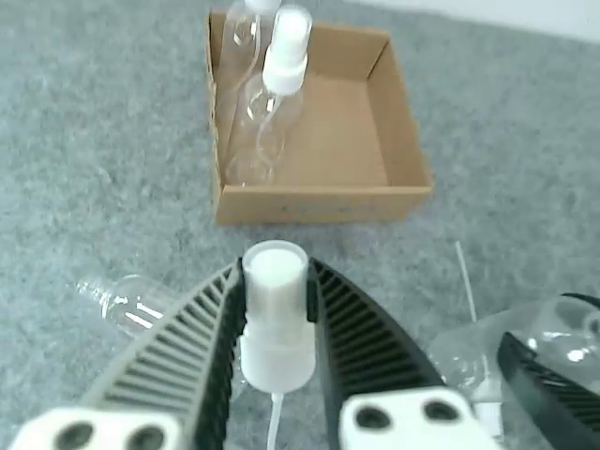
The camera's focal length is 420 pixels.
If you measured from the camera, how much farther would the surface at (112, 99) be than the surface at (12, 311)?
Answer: Roughly 7.2 cm.
